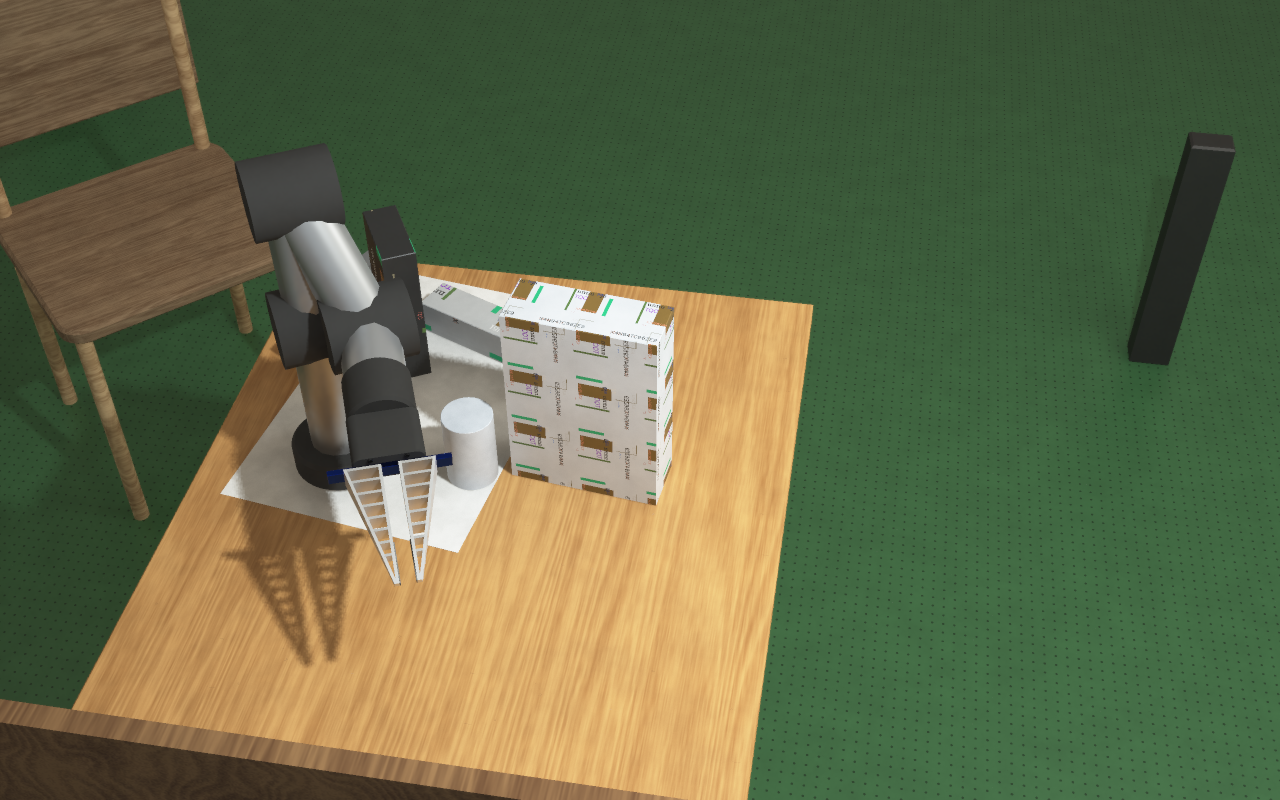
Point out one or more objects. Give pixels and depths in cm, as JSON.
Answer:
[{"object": "box", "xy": [588, 389], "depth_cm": 153.2}]

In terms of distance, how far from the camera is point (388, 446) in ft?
4.603

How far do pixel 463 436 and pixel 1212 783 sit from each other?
1.468 metres

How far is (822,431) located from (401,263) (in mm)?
1467

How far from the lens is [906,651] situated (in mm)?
2579

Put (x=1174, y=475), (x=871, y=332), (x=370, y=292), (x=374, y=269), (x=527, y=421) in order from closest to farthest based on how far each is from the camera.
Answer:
(x=370, y=292), (x=527, y=421), (x=374, y=269), (x=1174, y=475), (x=871, y=332)

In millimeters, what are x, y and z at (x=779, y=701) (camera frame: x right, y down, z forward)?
(231, 498, 2505)

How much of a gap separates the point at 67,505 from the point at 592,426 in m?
1.633

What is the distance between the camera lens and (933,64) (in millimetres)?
3972

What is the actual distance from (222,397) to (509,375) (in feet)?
5.420

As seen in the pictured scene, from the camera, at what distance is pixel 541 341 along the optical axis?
150.6 cm

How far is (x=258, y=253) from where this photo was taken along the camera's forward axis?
263.9cm

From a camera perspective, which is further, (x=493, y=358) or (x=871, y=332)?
(x=871, y=332)

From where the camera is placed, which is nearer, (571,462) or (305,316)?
(305,316)

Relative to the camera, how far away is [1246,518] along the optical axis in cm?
280.0

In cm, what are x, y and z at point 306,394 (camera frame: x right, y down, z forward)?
(-34.7, -0.6, 157.7)

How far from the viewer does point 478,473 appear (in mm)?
1622

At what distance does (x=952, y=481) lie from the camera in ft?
9.418
